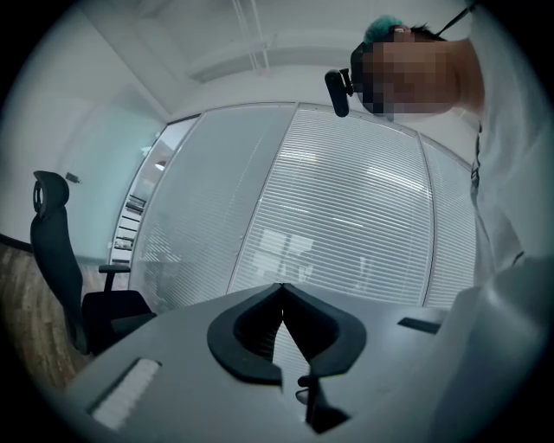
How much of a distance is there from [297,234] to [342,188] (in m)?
0.369

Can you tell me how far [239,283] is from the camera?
0.656 m

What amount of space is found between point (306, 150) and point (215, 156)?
2.328ft

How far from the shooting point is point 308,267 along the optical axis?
61.8 centimetres

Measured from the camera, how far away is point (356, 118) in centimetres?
80.7

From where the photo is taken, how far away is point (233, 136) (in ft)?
3.119

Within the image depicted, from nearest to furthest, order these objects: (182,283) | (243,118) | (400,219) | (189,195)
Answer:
(400,219)
(182,283)
(189,195)
(243,118)

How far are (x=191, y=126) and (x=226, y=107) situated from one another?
0.456 metres

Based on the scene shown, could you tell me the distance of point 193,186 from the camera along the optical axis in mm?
887

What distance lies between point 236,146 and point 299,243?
0.856 metres

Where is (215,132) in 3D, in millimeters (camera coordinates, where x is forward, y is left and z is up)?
(1013, 595, 827)

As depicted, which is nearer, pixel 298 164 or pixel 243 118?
pixel 298 164

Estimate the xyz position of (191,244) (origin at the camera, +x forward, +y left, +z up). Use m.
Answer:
(0.767, 0.577, -0.154)

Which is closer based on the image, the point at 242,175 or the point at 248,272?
the point at 248,272

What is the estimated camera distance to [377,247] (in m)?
0.577

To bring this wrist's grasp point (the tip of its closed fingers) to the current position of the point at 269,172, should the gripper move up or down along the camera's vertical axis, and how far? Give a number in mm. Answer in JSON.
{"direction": "up", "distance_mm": 361}

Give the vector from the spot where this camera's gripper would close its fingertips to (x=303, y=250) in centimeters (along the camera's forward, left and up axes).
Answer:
(53.4, -11.5, -9.5)

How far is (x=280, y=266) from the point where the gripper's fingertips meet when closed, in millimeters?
562

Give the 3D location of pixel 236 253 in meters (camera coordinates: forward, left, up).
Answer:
(0.700, 0.236, -0.178)

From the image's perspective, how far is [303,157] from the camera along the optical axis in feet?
2.570

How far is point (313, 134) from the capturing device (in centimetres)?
82.0

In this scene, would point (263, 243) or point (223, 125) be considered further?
point (223, 125)

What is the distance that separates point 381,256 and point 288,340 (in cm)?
63.1

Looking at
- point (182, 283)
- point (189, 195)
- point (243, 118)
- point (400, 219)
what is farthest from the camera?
point (243, 118)

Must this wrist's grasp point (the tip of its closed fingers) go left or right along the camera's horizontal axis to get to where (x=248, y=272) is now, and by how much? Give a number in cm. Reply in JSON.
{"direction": "left", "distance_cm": 17.3}

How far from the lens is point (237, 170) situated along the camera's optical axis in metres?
0.845

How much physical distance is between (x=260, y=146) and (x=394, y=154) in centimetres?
96.1
